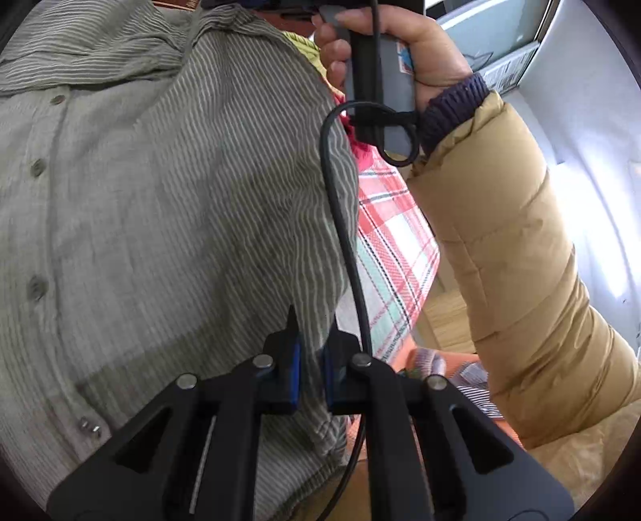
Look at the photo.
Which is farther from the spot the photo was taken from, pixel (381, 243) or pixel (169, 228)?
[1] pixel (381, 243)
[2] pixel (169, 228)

[1]

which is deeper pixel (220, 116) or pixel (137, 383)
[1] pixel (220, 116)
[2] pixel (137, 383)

[1]

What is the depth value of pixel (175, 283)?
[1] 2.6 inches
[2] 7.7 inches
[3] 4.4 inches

[3]

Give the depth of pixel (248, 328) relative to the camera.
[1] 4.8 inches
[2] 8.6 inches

[1]

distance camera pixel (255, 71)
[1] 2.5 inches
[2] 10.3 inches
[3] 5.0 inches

[3]

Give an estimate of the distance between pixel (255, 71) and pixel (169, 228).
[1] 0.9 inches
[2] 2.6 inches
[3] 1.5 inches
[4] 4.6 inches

[4]

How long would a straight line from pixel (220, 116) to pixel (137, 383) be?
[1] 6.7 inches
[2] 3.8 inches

[1]

